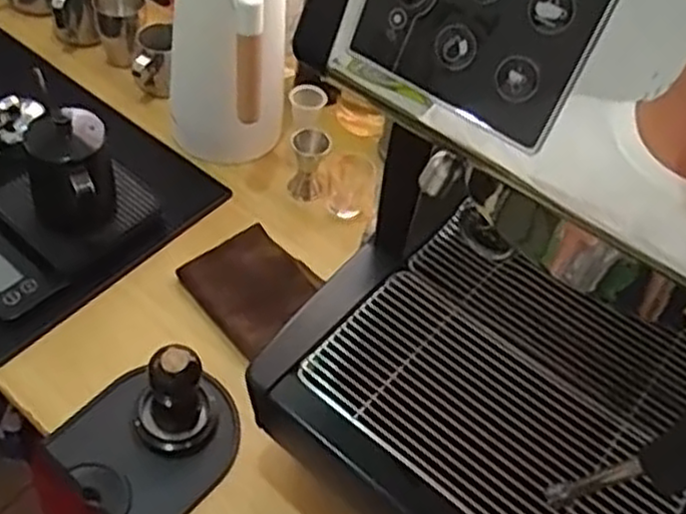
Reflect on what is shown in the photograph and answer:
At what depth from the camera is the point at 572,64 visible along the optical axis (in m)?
0.29

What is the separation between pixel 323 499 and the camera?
2.069ft

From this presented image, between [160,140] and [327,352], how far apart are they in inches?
15.61

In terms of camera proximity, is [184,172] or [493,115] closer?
[493,115]

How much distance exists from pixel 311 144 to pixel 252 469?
334 mm

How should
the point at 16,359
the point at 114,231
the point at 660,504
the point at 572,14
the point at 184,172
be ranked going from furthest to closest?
the point at 184,172
the point at 114,231
the point at 16,359
the point at 660,504
the point at 572,14

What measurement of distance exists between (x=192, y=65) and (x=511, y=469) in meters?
0.52

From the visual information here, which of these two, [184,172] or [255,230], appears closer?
[255,230]

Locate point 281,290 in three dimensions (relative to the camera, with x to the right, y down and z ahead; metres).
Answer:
(-0.060, 0.031, 0.737)

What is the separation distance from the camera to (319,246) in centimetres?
82.7

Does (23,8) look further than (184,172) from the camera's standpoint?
Yes

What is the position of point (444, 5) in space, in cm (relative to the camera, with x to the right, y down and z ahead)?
(4.0, -10.0, 30.7)

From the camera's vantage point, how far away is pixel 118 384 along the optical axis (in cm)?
64.9

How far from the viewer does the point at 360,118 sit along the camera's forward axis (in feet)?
3.02

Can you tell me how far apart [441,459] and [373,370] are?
76mm

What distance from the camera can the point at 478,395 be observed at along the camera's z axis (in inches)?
21.91

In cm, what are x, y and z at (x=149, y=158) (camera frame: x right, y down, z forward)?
(-22.5, -11.5, 87.9)

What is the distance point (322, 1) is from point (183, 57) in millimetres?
506

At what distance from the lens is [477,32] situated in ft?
1.00

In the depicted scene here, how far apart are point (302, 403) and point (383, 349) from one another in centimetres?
7.3

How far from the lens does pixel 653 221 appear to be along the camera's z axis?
57.4 centimetres

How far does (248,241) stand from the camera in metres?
0.77

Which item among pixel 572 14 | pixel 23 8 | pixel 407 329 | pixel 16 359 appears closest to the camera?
pixel 572 14
